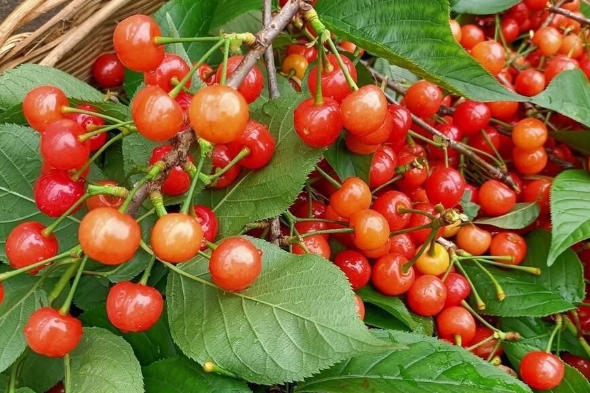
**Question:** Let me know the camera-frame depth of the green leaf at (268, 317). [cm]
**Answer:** About 24.1 centimeters.

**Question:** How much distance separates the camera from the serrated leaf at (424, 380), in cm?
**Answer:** Close to 25.2 centimeters.

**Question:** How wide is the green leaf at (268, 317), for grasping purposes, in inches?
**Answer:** 1.6 inches wide.

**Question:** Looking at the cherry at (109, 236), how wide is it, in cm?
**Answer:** It's about 1.6 centimeters across.

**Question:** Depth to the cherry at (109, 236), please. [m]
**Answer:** Looks like 0.215 meters.

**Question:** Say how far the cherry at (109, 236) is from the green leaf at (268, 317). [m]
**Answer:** approx 0.054 meters

